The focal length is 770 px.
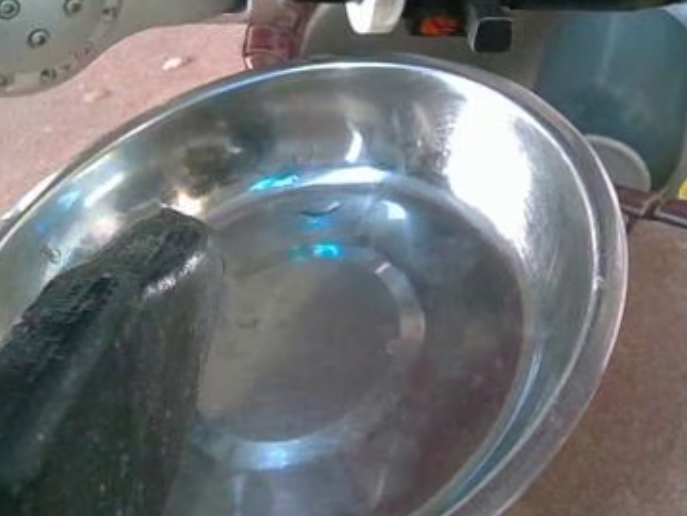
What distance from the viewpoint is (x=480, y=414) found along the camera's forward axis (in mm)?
160

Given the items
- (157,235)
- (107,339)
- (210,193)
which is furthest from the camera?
(210,193)

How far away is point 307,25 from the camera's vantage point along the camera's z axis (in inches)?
12.32

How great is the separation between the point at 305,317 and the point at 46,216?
0.233 feet

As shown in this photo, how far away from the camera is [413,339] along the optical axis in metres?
0.179

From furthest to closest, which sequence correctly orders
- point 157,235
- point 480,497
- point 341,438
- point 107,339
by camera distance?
point 341,438, point 480,497, point 157,235, point 107,339

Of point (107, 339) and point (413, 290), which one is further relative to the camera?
point (413, 290)

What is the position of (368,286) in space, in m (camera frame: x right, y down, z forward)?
(0.007, 0.007, 0.191)

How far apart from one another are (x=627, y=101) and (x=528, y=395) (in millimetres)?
252

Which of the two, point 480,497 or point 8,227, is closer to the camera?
point 480,497

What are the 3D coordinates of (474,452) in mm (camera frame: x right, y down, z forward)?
(27, 38, 154)

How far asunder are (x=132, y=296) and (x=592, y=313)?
8.6cm

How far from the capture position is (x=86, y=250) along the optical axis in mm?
206

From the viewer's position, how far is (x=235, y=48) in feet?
0.962

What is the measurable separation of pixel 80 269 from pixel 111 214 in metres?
0.129

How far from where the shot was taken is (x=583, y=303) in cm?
13.9

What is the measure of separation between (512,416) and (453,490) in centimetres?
2.1

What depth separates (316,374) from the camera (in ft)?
0.596

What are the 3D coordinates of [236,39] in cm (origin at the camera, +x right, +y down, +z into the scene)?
(-4.1, -8.6, 29.9)

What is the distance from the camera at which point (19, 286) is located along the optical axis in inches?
7.71

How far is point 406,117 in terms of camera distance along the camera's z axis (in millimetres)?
197

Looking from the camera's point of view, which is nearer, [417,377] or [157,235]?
[157,235]

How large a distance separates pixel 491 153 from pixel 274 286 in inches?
2.57
